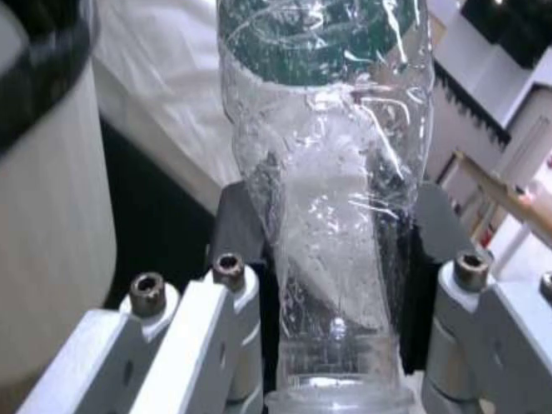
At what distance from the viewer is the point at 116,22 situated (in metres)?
0.56

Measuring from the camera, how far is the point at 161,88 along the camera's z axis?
56.7 centimetres

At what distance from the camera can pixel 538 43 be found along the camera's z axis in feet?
18.56

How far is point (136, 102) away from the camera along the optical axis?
22.81 inches

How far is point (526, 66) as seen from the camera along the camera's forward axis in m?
5.74

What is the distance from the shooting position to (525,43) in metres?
5.68

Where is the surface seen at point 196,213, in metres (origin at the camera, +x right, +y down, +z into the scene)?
(-0.122, 0.007, 0.631)

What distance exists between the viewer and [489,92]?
18.849 feet

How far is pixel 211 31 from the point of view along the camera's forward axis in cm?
56.4

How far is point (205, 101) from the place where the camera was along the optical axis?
0.57 m
